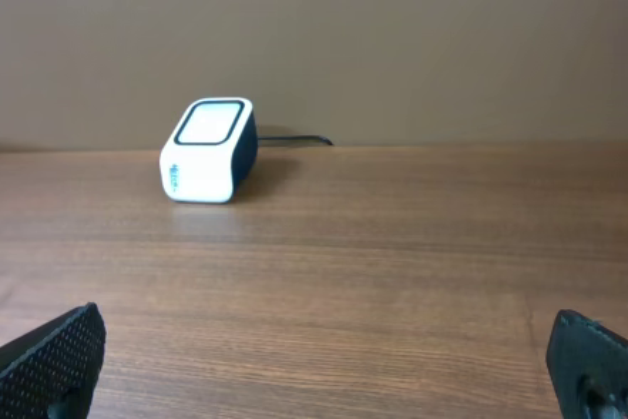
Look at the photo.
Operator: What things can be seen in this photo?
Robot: White and dark blue device, black cable, gripper fingers, wooden surface, plain wall
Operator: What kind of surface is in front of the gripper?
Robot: It is a brown wooden surface with visible grain.
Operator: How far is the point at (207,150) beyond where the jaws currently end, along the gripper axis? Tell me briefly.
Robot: About 40.0cm along the axis.
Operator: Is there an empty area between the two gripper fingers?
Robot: Yes, nothing is held between the fingers.
